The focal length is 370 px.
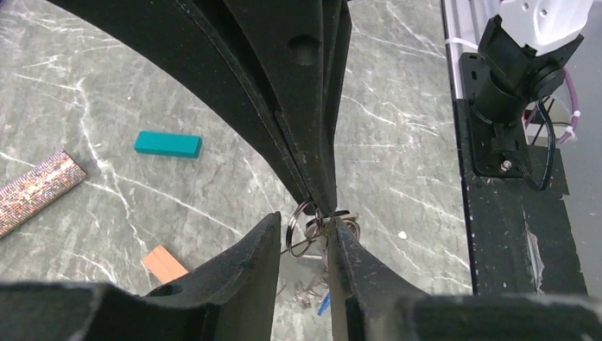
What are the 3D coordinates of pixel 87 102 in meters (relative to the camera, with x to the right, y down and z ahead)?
(-0.282, -0.090, 0.507)

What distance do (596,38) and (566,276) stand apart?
0.399 metres

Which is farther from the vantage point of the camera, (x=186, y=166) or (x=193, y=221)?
(x=186, y=166)

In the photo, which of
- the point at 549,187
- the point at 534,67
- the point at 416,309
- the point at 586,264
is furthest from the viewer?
the point at 549,187

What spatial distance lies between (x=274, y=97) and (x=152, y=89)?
461mm

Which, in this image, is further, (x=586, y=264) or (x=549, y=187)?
(x=549, y=187)

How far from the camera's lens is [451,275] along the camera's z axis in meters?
0.386

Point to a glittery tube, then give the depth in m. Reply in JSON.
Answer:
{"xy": [15, 205], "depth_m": 0.400}

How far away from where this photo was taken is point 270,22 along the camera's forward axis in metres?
0.082

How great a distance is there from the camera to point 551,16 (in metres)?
0.315

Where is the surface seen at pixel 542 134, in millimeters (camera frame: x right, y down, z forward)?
(312, -46, 464)

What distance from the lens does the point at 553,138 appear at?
1.410 ft

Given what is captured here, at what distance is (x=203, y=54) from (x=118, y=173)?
41.4 cm

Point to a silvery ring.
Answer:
(300, 225)

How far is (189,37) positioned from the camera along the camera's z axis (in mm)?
85

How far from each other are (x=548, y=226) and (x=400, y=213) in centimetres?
16.8

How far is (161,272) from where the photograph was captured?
1.253ft

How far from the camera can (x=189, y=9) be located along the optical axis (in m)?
0.079

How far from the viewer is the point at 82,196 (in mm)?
440
